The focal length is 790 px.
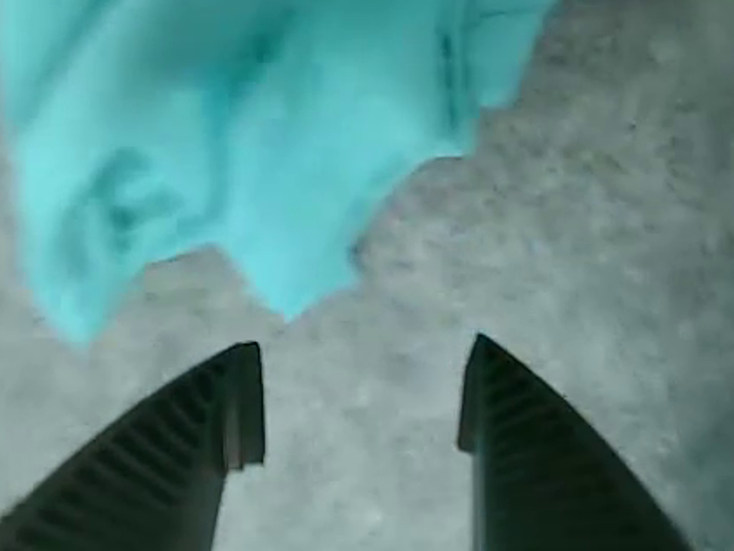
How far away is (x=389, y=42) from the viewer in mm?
171

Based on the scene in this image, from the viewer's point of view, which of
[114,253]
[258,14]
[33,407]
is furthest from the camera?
[33,407]

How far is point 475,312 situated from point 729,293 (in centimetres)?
6.2

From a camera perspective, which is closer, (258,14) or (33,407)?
(258,14)

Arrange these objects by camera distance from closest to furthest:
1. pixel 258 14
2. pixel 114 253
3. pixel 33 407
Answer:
pixel 258 14, pixel 114 253, pixel 33 407

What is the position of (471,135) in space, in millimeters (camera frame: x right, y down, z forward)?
(25, -33, 186)

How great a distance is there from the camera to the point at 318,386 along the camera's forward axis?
0.221 m

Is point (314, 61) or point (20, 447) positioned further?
point (20, 447)

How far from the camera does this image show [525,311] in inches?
8.34

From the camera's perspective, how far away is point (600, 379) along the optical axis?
217mm

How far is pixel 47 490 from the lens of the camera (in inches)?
3.72

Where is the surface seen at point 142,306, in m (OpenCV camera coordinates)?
(-0.061, 0.008, 0.211)

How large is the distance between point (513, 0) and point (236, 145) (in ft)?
0.229

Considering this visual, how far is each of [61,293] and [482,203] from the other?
108mm

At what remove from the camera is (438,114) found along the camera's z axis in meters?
0.176

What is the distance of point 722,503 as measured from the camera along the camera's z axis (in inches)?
8.87

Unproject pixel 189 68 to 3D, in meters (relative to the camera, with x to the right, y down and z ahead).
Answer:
(-0.039, -0.046, 0.171)

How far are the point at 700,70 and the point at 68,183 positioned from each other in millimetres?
144

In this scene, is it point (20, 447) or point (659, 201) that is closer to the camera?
point (659, 201)

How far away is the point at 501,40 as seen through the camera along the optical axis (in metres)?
0.175

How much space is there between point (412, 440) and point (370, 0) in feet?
0.396

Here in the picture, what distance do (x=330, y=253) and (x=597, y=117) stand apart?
7.0 centimetres

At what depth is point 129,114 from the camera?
17.1 cm
